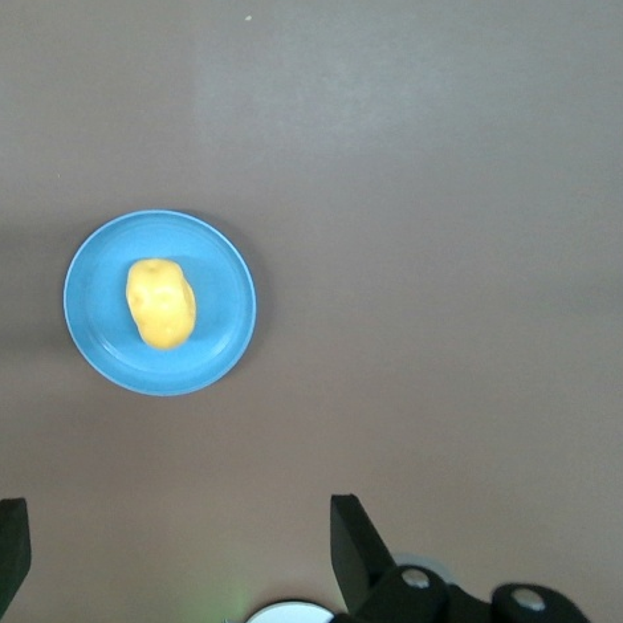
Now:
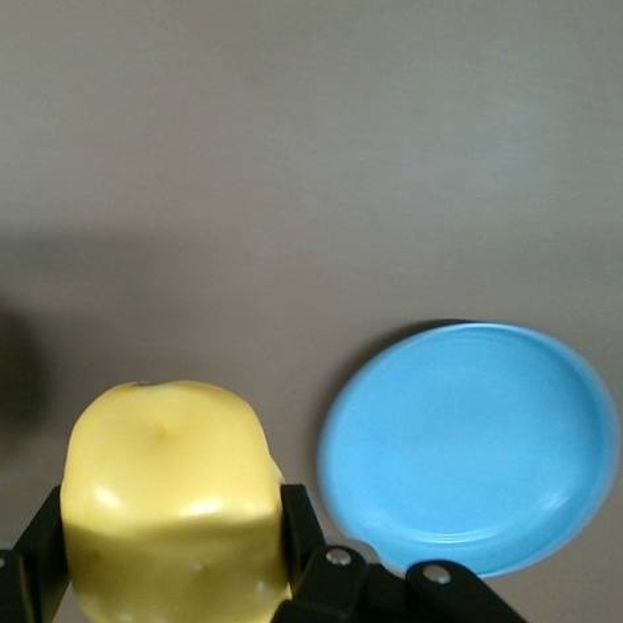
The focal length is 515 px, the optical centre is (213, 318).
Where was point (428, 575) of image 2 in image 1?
on the gripper
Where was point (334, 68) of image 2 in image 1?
[28, 45]
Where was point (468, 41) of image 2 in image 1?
[112, 17]
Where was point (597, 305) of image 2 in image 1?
[239, 193]
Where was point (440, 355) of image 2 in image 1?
[135, 238]
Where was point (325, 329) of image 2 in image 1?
[60, 228]
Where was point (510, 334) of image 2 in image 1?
[177, 218]
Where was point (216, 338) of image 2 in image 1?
out of view
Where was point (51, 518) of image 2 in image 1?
on the gripper
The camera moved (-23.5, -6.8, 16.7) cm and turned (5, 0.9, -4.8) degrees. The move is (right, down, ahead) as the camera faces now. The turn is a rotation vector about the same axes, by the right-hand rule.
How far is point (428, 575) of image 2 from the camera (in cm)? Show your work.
Match in image 1: it moves with the camera, so can't triangulate
Depth by eye ≈ 10.3 cm
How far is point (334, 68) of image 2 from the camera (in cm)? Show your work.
Match in image 1: (28, 45)
Lens distortion: small
Without the rotation = (28, 45) rotated by (-5, -0.9, 4.8) degrees = (48, 85)
Parallax in x = 48 - 334 = -286 px
Pixels from centre = 48 - 213 = -165 px
Depth = (focal length * move right - pixels from centre * move ahead) / parallax = (515 * (-23.5) - (-165) * 16.7) / (-286) = (-12102.5 - (-2755.5)) / (-286) = -9347 / (-286) = 32.7 cm
